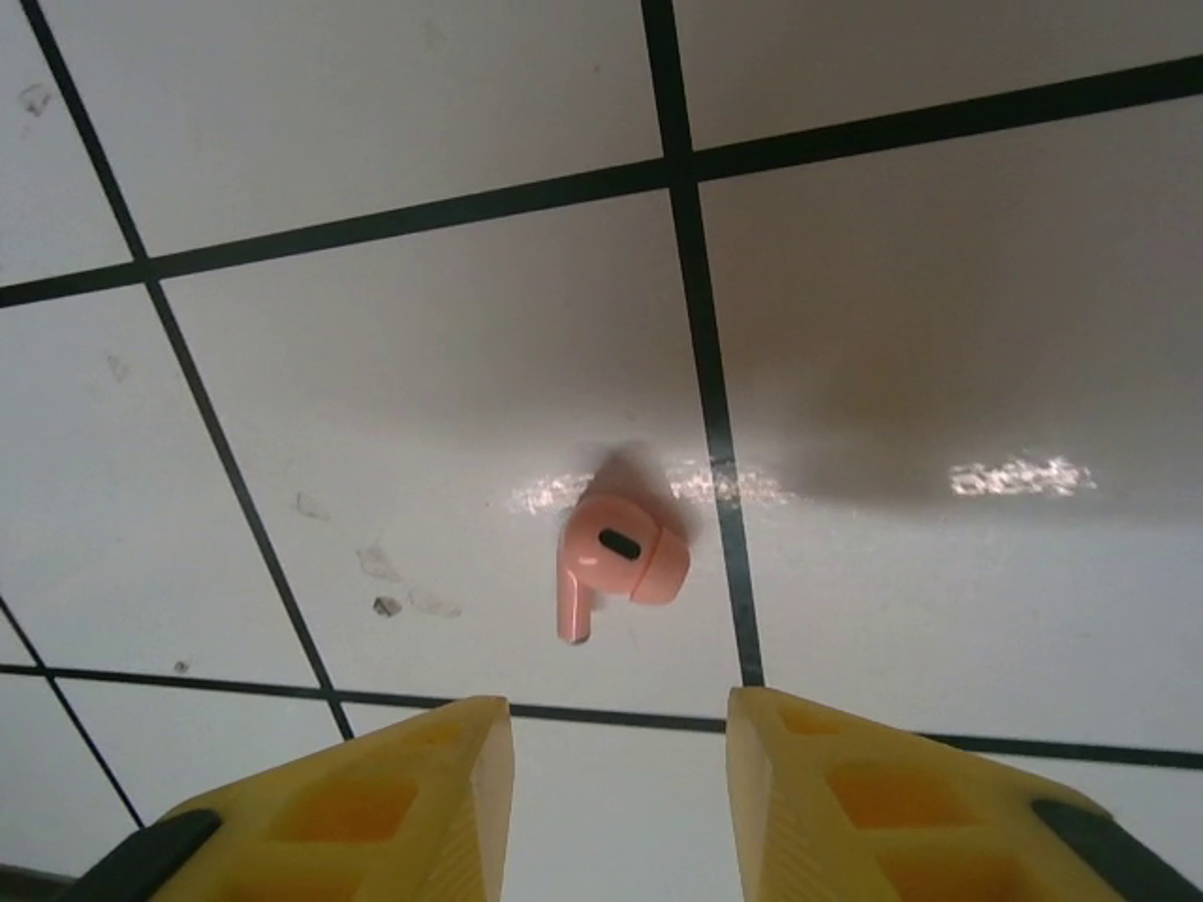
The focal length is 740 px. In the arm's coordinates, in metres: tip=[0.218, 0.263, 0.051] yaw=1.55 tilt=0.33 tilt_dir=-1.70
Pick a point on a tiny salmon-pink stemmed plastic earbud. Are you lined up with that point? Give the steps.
Tiny salmon-pink stemmed plastic earbud: at (611, 559)
Spot straight below the gripper: (677, 592)
Offset right in the picture ≈ -0.010 m
Offset up in the picture ≈ 0.007 m
Picture right, in the arm's axes = (cos(yaw), sin(yaw)) = (cos(1.55), sin(1.55)) = (0.021, 1.000)
Picture up, in the arm's axes = (-sin(yaw), cos(yaw)) = (-1.000, 0.021)
Move = offset right × picture right + offset up × picture up = -0.010 × (0.021, 1.000) + 0.007 × (-1.000, 0.021) = (-0.007, -0.010) m
Target = tip + move = (0.218, 0.263) + (-0.007, -0.010) = (0.211, 0.253) m
Length of the move = √((-0.007)² + (-0.010)²) = 0.012 m
Lined up (within 0.02 m)? 0.012 < 0.02, so yes
